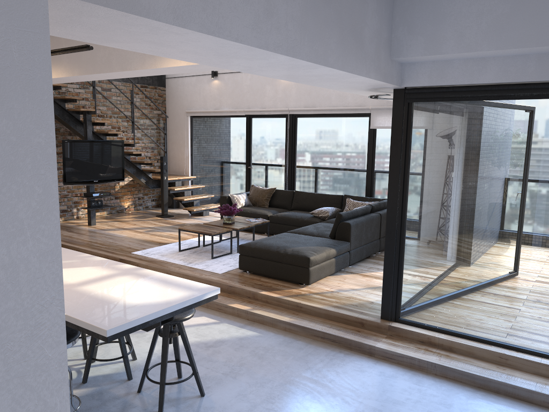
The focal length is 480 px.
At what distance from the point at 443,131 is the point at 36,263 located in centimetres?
373

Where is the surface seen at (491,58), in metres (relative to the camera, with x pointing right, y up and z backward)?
(1.58, 1.13, -3.47)

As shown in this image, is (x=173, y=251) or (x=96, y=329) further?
(x=173, y=251)

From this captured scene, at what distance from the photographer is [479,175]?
148 inches

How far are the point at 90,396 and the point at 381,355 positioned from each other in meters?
2.30

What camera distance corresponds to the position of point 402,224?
4.16 metres

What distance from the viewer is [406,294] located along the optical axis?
13.9 ft

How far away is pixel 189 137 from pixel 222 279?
5.61 m

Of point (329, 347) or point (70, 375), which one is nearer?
point (70, 375)

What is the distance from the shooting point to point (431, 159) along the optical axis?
13.0 feet

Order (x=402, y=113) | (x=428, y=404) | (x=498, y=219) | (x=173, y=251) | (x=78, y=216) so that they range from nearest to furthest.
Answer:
1. (x=428, y=404)
2. (x=498, y=219)
3. (x=402, y=113)
4. (x=173, y=251)
5. (x=78, y=216)

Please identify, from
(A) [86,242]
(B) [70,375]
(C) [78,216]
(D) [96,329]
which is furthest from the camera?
(C) [78,216]

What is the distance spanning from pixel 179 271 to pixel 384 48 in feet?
11.6

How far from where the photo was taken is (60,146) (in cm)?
869

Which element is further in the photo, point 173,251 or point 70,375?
point 173,251

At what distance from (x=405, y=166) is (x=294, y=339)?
1840mm

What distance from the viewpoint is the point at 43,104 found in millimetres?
638

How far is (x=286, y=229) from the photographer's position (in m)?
7.69

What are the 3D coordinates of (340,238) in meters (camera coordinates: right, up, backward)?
(0.84, -0.33, -6.05)

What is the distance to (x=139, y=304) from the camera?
8.58 feet

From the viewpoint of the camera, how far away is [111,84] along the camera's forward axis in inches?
327

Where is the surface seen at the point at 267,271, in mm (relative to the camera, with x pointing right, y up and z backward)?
(-84, -670, -5510)

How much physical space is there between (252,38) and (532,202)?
255cm
